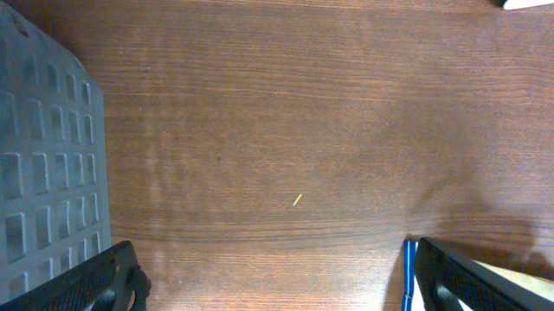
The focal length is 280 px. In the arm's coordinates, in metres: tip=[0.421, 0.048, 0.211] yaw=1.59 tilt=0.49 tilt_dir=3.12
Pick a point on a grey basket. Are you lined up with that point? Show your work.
Grey basket: pixel (54, 217)
Spot straight below the gripper: (272, 192)
Gap right in the picture ≈ -0.170 m
Gap up in the picture ≈ -0.013 m
Picture right, in the arm's axes = (cos(yaw), sin(yaw)) = (cos(1.59), sin(1.59)) = (-0.019, 1.000)
Picture up, in the arm's axes = (-sin(yaw), cos(yaw)) = (-1.000, -0.019)
Move = gap right × picture right + gap up × picture up = -0.170 × (-0.019, 1.000) + (-0.013) × (-1.000, -0.019) = (0.016, -0.170) m
Target = tip + move = (0.421, 0.048) + (0.016, -0.170) = (0.437, -0.122) m
Distance to move = √(0.016² + (-0.170)²) = 0.171 m
Lined up (within 0.02 m)? 0.171 ≥ 0.02, so no
